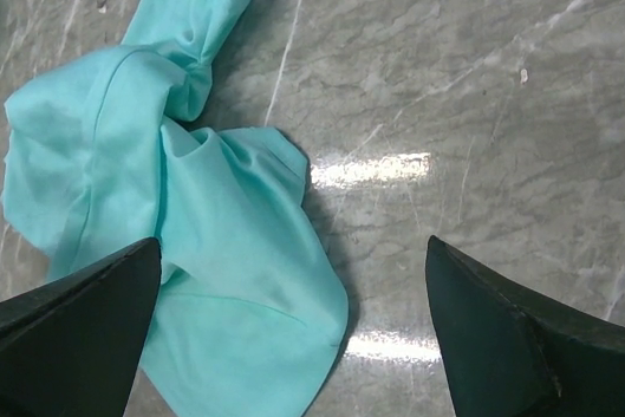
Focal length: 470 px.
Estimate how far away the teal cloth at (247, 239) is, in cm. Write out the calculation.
Real size ≈ 26.8 cm
Edges: (90, 53), (338, 347)
Size in the image = √((338 - 90)² + (347 - 53)²) = 385 px
Depth = focal length · real size / size in the image = 470 · 26.8 / 385 = 32.7 cm
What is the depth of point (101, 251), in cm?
38.1
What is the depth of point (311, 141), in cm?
30.9
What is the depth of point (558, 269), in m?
0.236
